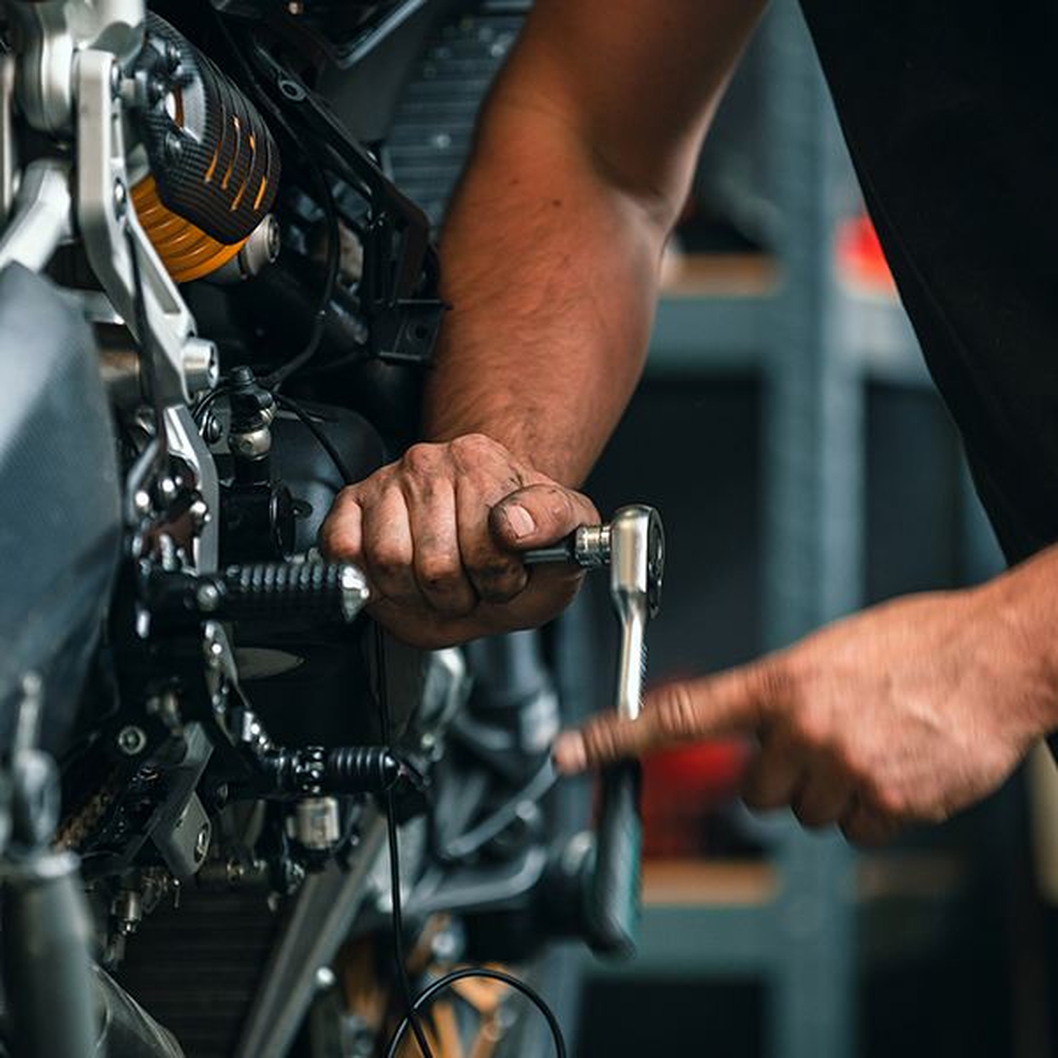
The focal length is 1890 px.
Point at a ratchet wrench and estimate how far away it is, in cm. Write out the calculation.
Pixel: (619, 778)
Endpoints: (616, 954), (626, 506)
Span in pixels = sqrt((626 - 616)^2 + (954 - 506)^2) = 448 px
Physical span ≈ 19.1 cm
Depth = focal length * physical span / span in pixels = 1890 * 19.1 / 448 = 80.6 cm
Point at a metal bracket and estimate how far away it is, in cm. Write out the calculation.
Pixel: (120, 219)
Endpoints: (78, 57), (173, 402)
Span in pixels = sqrt((173 - 78)^2 + (402 - 57)^2) = 358 px
Physical span ≈ 14.0 cm
Depth = focal length * physical span / span in pixels = 1890 * 14.0 / 358 = 73.9 cm
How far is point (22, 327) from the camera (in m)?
0.678
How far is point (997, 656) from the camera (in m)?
0.787
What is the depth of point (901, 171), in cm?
104.3
